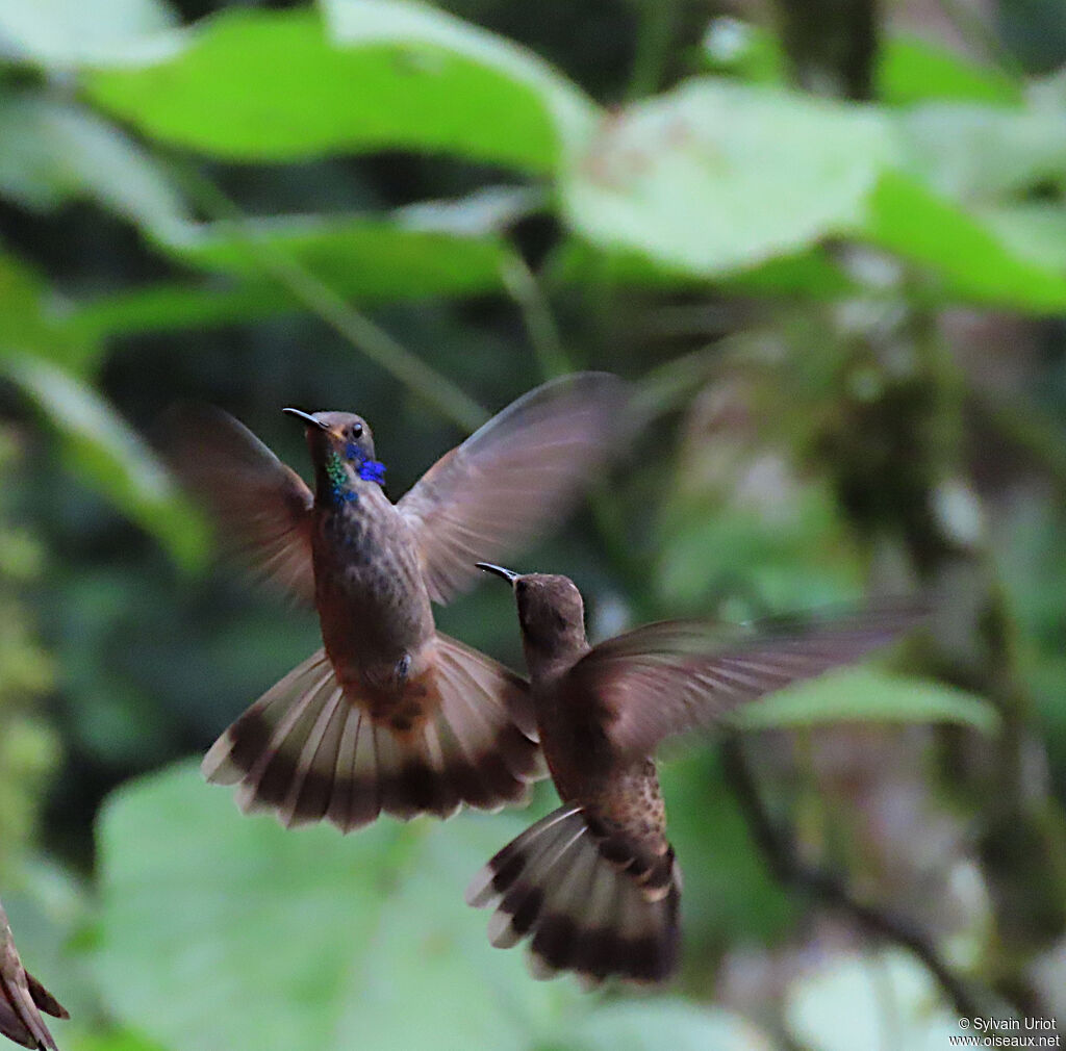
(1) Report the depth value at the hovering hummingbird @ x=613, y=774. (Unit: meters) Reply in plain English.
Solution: In camera coordinates, the hovering hummingbird @ x=613, y=774 has a depth of 0.484 meters.
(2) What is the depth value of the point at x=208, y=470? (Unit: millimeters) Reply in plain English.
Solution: The z-distance from the camera to the point at x=208, y=470 is 475 millimeters.
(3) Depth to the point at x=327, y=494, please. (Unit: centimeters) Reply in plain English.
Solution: The camera sees the point at x=327, y=494 at a depth of 45.6 centimeters.
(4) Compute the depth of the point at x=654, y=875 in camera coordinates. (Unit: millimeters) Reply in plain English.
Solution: The point at x=654, y=875 sits 512 millimeters from the camera.
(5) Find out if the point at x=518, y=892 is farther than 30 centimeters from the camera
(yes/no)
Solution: yes
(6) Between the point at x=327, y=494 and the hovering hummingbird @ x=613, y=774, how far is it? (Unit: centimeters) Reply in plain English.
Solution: The distance of the hovering hummingbird @ x=613, y=774 from the point at x=327, y=494 is about 9.3 centimeters.
